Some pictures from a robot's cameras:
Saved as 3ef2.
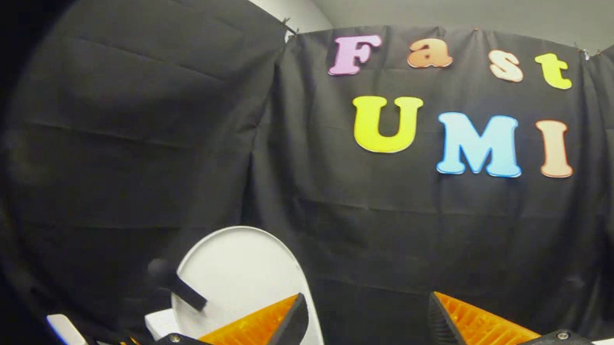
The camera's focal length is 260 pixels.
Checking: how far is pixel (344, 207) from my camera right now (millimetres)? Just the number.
1050
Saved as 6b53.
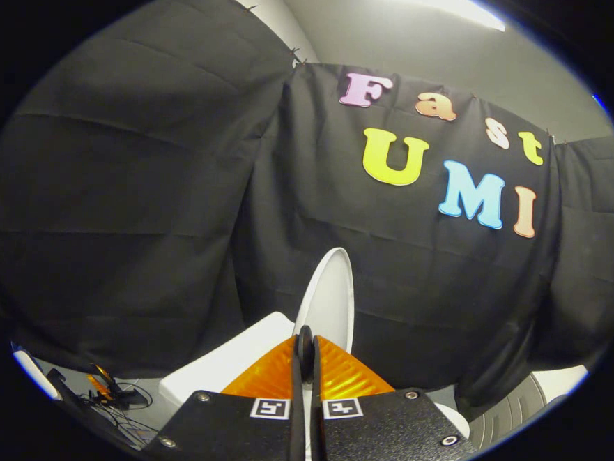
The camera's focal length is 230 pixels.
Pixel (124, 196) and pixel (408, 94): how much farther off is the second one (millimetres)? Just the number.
483
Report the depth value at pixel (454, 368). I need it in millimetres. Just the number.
793
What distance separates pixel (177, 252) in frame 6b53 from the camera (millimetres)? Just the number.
732
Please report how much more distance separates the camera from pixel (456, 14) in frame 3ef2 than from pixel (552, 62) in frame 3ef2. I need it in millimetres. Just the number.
1169
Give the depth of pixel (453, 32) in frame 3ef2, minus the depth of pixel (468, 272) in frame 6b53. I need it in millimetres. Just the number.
245
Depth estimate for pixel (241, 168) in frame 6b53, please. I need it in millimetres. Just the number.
951
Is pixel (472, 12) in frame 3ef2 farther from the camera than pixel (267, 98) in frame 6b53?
Yes.
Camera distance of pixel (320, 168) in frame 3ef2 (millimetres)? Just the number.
1131
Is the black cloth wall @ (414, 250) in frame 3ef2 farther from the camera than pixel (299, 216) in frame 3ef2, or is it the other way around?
pixel (299, 216) in frame 3ef2
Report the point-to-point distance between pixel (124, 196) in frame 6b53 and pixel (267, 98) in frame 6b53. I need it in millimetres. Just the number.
884
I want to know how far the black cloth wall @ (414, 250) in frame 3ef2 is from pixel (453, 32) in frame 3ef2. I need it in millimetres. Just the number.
1340
